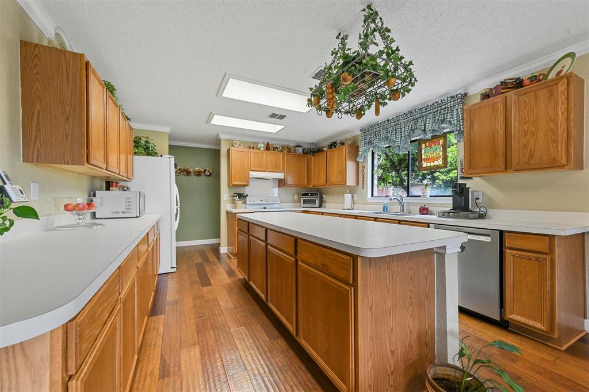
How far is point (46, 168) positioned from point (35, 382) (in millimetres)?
1824

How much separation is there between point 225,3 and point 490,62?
8.25 ft

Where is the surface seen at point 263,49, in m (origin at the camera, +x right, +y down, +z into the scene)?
(-0.28, -1.30, 2.11)

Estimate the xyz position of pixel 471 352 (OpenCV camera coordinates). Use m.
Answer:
(1.29, 1.14, 1.72)

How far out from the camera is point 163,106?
3.35 m

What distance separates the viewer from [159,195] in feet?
11.8

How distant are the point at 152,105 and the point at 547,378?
470 cm

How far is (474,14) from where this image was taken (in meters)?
1.73

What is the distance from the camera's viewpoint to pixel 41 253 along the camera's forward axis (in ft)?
3.43

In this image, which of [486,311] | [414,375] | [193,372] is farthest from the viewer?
[486,311]

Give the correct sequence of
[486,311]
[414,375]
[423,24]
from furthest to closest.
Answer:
1. [486,311]
2. [423,24]
3. [414,375]

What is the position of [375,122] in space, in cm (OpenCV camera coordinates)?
(140, -128, 411)

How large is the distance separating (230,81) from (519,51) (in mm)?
2869

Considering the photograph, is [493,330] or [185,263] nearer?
[493,330]

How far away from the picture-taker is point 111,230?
178 centimetres

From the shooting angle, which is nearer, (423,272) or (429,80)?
(423,272)

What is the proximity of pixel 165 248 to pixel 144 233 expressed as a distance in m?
2.06

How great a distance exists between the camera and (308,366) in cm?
158

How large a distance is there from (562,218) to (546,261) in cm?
69

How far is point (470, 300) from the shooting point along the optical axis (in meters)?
2.28

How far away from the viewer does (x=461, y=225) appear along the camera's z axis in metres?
2.30

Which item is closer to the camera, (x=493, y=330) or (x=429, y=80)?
(x=493, y=330)

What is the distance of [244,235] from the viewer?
2.83 metres
